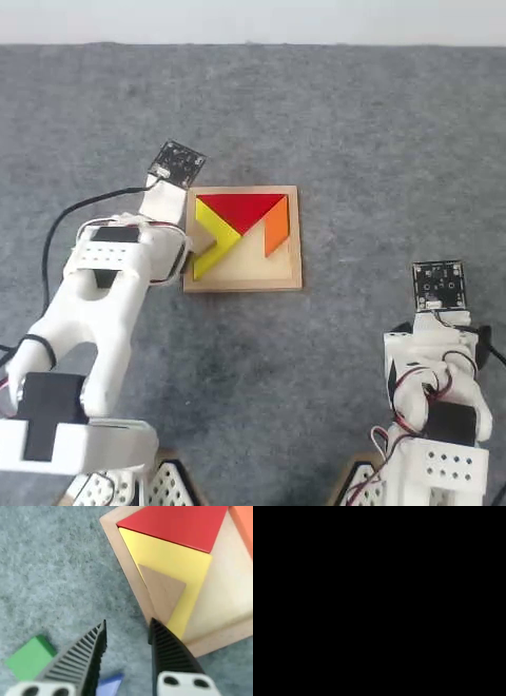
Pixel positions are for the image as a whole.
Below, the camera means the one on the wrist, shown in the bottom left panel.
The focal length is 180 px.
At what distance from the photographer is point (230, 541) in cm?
13.2

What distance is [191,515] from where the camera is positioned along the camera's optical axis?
0.419 ft

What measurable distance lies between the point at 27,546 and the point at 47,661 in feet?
0.324

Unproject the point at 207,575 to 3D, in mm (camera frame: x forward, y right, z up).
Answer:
(135, 61, 20)

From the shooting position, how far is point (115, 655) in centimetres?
14.8

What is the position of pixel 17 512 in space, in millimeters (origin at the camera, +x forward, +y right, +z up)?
(155, -95, 77)

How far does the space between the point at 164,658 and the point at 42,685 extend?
56 mm

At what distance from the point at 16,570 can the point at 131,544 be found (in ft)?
0.340

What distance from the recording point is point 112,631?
148mm

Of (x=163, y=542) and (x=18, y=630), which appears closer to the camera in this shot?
(x=163, y=542)

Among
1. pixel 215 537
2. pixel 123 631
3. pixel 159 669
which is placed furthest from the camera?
pixel 123 631

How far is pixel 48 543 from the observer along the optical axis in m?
0.152

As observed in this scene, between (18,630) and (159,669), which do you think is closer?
(159,669)

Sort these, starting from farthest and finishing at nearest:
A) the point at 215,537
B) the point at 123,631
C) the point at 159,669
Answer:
the point at 123,631, the point at 215,537, the point at 159,669

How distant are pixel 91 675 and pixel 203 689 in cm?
4.9

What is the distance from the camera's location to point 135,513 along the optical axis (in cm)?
13.4

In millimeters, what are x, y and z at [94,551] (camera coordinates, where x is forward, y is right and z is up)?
(147, -26, 41)

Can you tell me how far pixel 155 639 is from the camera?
106 millimetres

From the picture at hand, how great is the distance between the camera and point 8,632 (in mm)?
159

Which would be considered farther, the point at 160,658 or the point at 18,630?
the point at 18,630

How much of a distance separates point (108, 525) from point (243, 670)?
0.152m

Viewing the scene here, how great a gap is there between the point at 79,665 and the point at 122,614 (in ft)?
0.220

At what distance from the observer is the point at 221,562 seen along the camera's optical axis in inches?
5.24
